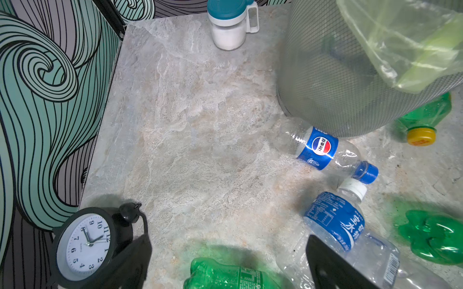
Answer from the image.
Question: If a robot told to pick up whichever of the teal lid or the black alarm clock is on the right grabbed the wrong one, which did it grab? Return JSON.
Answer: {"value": "the black alarm clock"}

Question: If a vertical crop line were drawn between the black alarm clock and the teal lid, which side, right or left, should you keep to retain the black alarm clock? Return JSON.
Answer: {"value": "left"}

